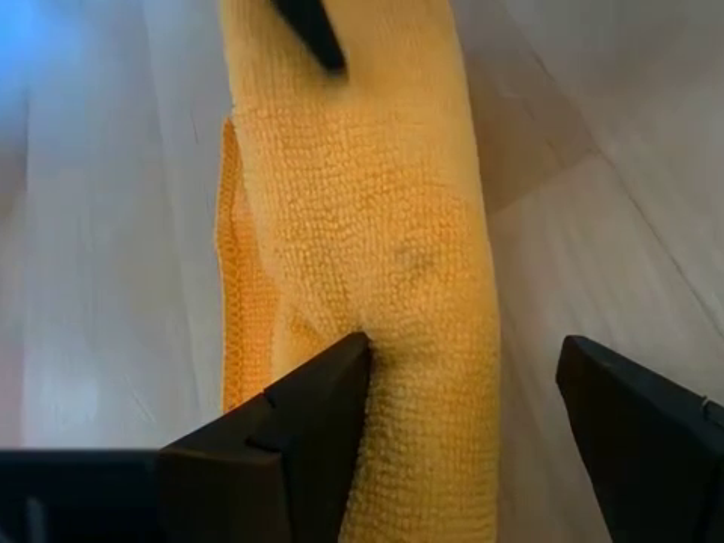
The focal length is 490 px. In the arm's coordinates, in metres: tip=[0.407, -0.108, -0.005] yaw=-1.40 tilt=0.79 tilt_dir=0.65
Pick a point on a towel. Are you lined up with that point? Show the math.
Towel: pixel (353, 242)
Where the gripper would land, going straight down: (471, 361)
Error right in the picture ≈ -0.019 m
Error up in the picture ≈ 0.025 m
Picture right, in the arm's axes = (cos(yaw), sin(yaw)) = (cos(-1.40), sin(-1.40)) = (0.170, -0.985)
Picture up, in the arm's axes = (-sin(yaw), cos(yaw)) = (0.985, 0.170)
Move = error right × picture right + error up × picture up = -0.019 × (0.170, -0.985) + 0.025 × (0.985, 0.170) = (0.021, 0.023) m
Goal = tip + move = (0.407, -0.108) + (0.021, 0.023) = (0.428, -0.085) m
Length of the move = √(0.021² + 0.023²) = 0.031 m
Lined up (within 0.02 m)? 0.031 ≥ 0.02, so no
